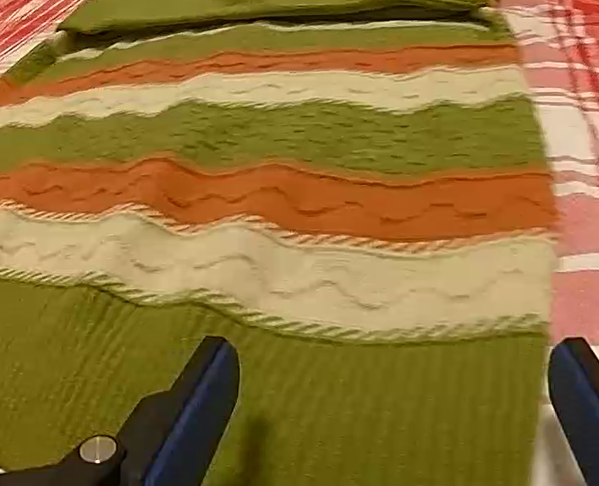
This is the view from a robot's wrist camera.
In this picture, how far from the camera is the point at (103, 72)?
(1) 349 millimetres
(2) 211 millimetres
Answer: 1
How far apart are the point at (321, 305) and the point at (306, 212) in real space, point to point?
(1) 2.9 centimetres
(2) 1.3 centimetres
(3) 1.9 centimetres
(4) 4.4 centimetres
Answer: 4
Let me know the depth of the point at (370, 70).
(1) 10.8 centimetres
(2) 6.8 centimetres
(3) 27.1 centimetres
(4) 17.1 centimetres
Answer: 3
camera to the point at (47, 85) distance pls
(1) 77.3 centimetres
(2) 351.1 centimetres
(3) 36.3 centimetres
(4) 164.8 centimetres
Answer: 3
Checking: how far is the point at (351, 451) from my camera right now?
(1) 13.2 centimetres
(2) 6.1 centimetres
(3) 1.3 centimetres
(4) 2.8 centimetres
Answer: 1
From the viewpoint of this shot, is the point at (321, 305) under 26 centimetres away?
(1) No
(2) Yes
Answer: 2
